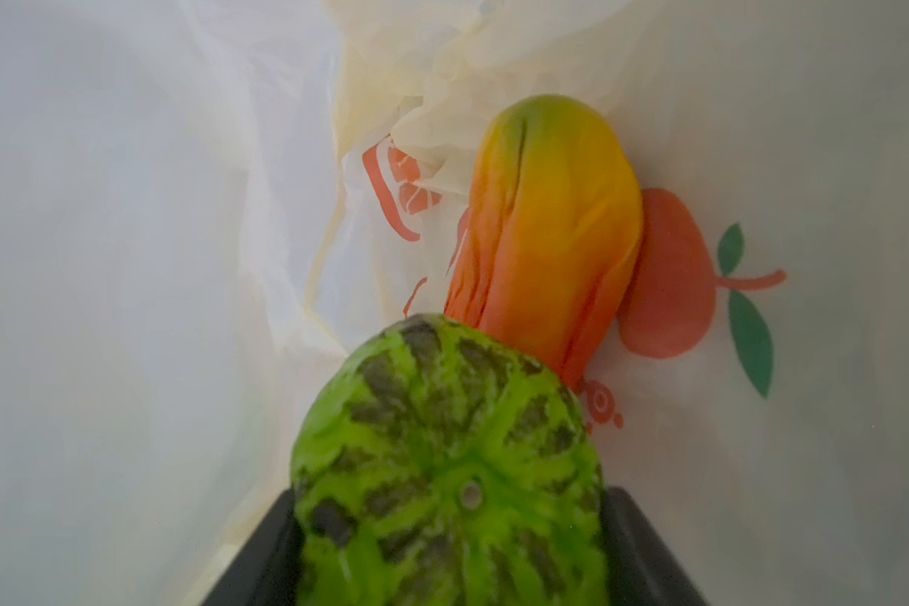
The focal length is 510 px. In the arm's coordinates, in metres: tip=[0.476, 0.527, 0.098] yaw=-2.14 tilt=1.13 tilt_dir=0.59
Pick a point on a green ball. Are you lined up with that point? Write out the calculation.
Green ball: pixel (448, 442)
Where the gripper would land if lowered vertically: (711, 435)
Gap right in the picture ≈ 0.010 m, ignoring height (the point only appears left of the landing spot because of the viewpoint)
Gap up in the picture ≈ 0.020 m
Picture right, in the arm's axes = (cos(yaw), sin(yaw)) = (cos(-2.14), sin(-2.14)) = (-0.539, -0.842)
Picture up, in the arm's axes = (-sin(yaw), cos(yaw)) = (0.842, -0.539)
Move = gap right × picture right + gap up × picture up = 0.010 × (-0.539, -0.842) + 0.020 × (0.842, -0.539) = (0.011, -0.019) m
New position = tip + move = (0.476, 0.527) + (0.011, -0.019) = (0.487, 0.508) m
Length of the move = √(0.011² + (-0.019)²) = 0.022 m
Lined up (within 0.02 m)? 0.022 ≥ 0.02, so no
